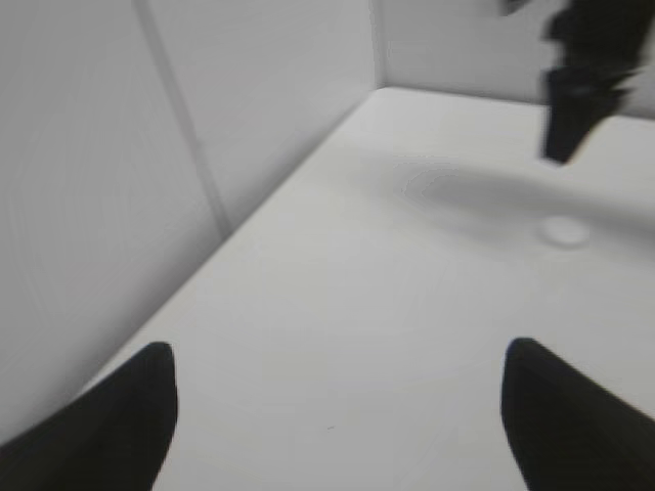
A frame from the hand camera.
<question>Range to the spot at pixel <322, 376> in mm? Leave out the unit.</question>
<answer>380</answer>
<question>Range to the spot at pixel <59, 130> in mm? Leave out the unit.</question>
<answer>383</answer>
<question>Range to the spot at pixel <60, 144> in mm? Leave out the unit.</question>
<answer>386</answer>
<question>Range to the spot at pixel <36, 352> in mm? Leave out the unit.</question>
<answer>399</answer>
